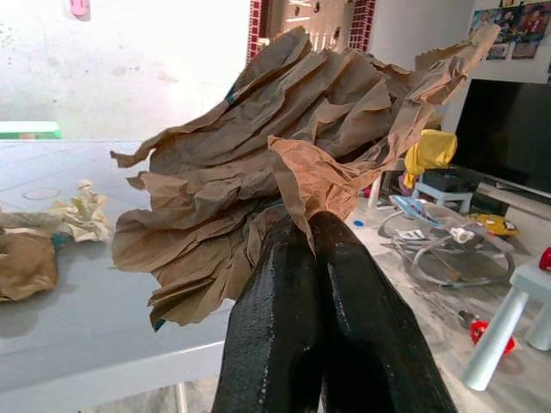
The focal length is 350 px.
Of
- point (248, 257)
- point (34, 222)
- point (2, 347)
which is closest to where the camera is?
point (248, 257)

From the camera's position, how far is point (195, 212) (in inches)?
5.09

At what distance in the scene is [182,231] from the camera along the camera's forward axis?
130 millimetres

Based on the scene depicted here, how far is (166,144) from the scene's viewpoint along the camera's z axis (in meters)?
0.158

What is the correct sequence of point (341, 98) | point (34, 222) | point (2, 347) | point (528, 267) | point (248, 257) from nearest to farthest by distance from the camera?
point (248, 257)
point (341, 98)
point (2, 347)
point (34, 222)
point (528, 267)

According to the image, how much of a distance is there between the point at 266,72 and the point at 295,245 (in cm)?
10.5

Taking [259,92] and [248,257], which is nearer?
[248,257]

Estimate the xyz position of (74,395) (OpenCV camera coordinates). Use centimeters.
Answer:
(-15.1, 14.5, 25.9)

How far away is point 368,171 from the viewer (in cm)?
11.2

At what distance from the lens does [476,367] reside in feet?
3.672

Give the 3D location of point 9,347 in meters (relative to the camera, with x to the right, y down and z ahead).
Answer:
(-0.209, 0.114, 0.272)

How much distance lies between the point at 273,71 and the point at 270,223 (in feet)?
0.246

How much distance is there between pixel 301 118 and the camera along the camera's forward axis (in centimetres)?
14.4

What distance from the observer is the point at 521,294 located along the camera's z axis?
100.3 centimetres

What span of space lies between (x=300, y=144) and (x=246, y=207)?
4.8 centimetres

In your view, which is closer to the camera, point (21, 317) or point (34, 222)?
point (21, 317)

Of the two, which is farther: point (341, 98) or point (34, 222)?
point (34, 222)

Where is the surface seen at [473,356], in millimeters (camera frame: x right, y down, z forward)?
(638, 505, 1132)

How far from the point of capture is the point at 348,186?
0.351ft

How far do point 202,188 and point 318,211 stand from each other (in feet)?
0.200

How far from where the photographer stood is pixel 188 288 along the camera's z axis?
11.2 cm

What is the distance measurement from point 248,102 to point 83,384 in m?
0.247
